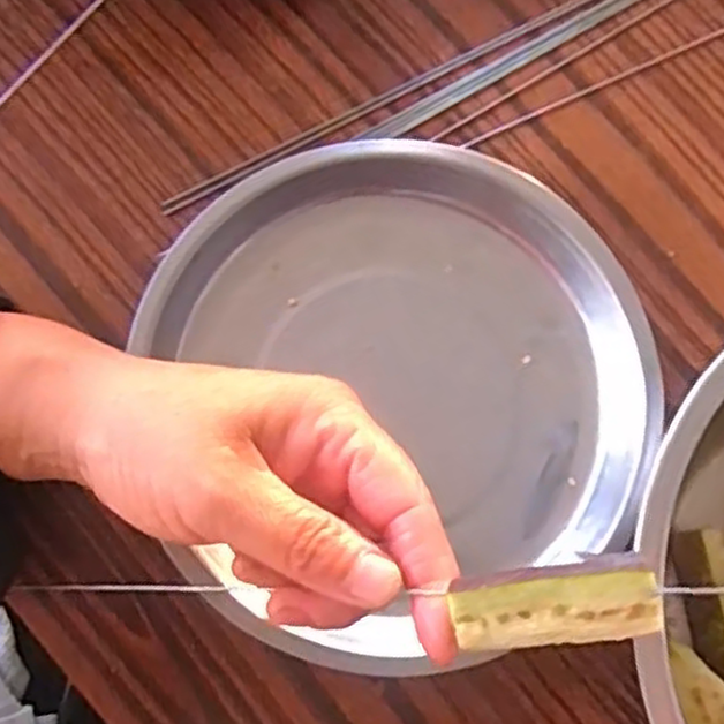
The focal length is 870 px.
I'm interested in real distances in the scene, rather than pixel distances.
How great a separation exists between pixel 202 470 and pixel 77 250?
0.143 meters

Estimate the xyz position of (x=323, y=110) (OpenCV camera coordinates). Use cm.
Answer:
(-1.6, -10.1, 34.7)

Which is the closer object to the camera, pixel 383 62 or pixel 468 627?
pixel 468 627

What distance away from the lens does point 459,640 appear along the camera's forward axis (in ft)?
0.729

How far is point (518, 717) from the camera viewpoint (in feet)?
1.030

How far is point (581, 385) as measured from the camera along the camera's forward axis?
1.083ft

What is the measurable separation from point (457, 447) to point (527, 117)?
138 millimetres

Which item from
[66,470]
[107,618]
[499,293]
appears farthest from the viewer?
[499,293]

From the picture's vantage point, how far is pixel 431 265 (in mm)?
337

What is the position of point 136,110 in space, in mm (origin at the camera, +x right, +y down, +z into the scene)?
(-90, -100, 343)

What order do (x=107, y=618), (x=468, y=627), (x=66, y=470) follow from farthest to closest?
(x=107, y=618), (x=66, y=470), (x=468, y=627)

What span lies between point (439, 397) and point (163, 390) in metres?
0.129

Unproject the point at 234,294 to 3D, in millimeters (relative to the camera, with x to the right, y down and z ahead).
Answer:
(-48, -26, 328)

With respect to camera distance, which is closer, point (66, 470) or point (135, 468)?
point (135, 468)

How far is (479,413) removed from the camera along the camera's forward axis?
0.335 m

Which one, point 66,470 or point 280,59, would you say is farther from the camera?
point 280,59

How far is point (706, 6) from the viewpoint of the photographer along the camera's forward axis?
36.8 centimetres

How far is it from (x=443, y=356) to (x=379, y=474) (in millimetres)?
107

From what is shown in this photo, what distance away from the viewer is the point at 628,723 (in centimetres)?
31.8

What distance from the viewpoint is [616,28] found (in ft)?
1.195

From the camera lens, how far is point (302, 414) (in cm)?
24.1

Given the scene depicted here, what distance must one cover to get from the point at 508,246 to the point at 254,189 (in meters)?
0.099

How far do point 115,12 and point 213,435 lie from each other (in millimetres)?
211
